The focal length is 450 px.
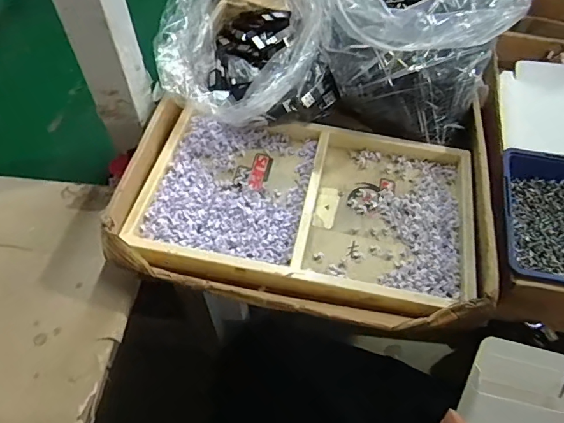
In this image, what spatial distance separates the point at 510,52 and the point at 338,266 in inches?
14.61

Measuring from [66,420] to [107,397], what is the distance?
1.053 feet

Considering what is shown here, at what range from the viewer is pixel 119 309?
40.9 cm

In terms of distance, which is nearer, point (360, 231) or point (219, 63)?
point (360, 231)

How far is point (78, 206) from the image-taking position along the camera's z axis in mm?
473

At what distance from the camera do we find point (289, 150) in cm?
50.9

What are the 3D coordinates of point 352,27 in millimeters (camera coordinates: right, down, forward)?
(64, -168, 408)

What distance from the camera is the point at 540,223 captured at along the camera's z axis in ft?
1.393

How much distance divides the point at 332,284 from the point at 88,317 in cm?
21.6

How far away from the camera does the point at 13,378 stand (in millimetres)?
380

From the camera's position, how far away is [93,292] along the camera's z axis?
1.379ft

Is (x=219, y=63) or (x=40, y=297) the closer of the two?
(x=40, y=297)

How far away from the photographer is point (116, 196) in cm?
40.1

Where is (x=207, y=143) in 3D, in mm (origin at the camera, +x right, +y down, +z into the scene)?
(-82, -75, 503)

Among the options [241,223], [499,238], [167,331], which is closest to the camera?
[499,238]

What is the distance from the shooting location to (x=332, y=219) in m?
0.457

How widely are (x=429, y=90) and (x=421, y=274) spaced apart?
19.5 centimetres

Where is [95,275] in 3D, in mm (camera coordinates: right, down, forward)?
(-172, 60, 430)

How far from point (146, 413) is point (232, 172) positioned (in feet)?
1.313

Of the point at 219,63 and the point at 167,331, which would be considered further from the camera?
the point at 167,331

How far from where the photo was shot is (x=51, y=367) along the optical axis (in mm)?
383

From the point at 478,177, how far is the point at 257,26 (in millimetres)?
353

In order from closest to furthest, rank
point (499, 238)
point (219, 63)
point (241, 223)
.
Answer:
point (499, 238), point (241, 223), point (219, 63)
